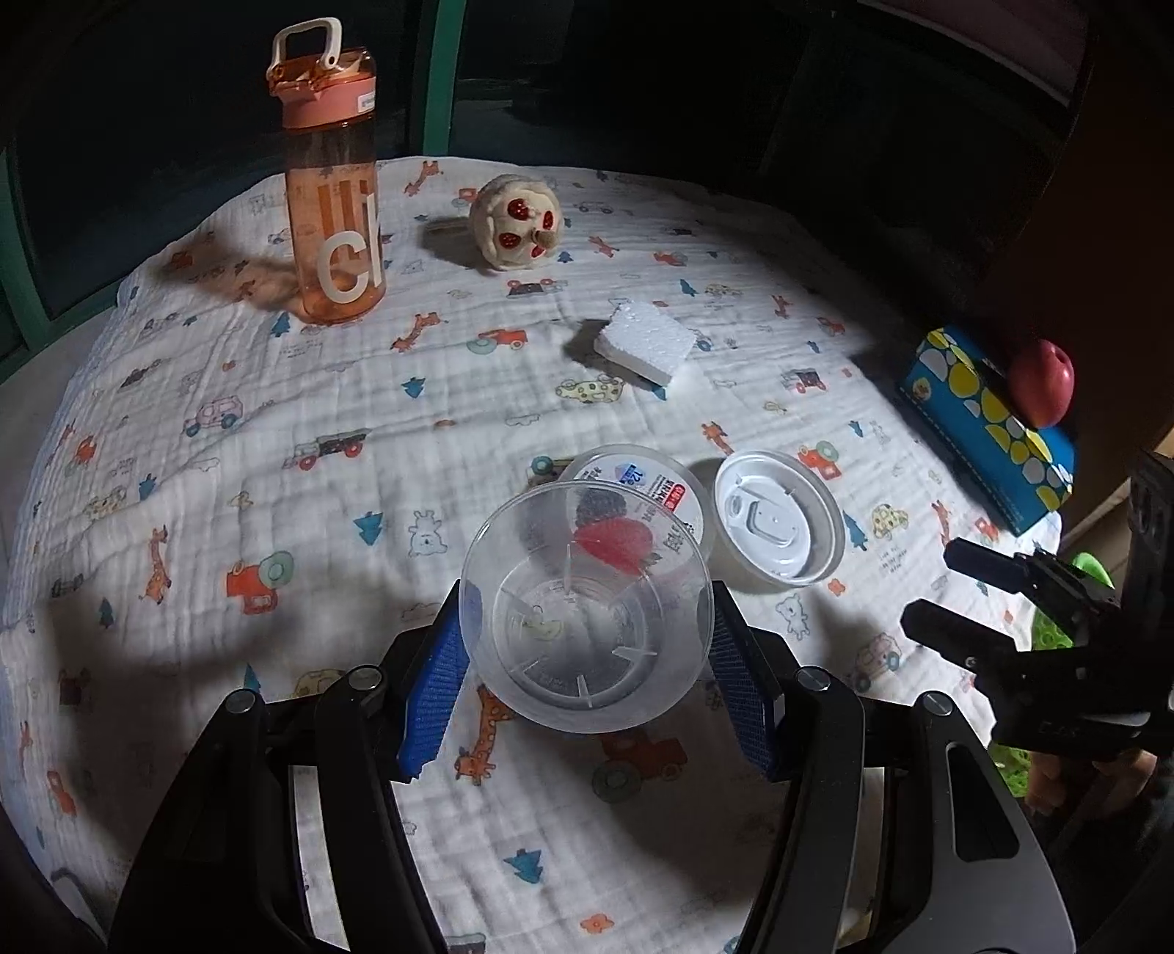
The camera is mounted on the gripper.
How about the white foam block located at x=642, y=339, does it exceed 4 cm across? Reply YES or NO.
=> YES
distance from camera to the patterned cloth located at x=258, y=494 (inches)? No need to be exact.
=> 8 in
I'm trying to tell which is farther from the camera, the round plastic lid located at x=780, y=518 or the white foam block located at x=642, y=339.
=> the white foam block
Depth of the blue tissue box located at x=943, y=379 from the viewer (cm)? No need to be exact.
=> 34 cm
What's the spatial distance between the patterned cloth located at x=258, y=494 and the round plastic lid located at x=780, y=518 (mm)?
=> 312 mm
